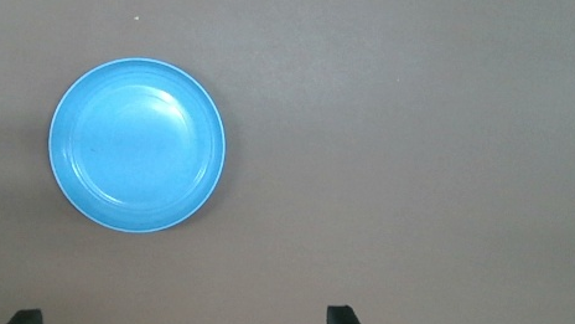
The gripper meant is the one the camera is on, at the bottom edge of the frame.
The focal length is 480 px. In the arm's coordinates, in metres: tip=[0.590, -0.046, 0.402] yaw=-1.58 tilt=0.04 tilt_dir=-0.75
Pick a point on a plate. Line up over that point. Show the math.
Plate: at (135, 132)
Going straight down, the gripper lands at: (196, 163)
Error right in the picture: about -0.068 m
Error up in the picture: about 0.036 m
Picture right, in the arm's axes = (cos(yaw), sin(yaw)) = (cos(-1.58), sin(-1.58)) = (-0.009, -1.000)
Picture up, in the arm's axes = (-sin(yaw), cos(yaw)) = (1.000, -0.009)
Move = error right * picture right + error up * picture up = -0.068 * (-0.009, -1.000) + 0.036 * (1.000, -0.009) = (0.037, 0.068) m
Target = tip + move = (0.590, -0.046) + (0.037, 0.068) = (0.627, 0.022) m
Length of the move = sqrt(0.037^2 + 0.068^2) = 0.077 m
Already lined up (within 0.02 m)? 0.077 >= 0.02, so no
